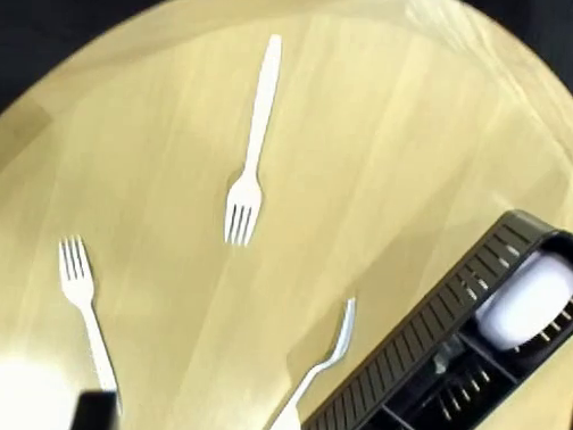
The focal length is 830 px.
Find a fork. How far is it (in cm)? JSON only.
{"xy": [246, 196], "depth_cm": 65.2}
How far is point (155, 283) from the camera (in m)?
0.68
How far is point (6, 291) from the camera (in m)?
0.69
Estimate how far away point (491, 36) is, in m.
0.61
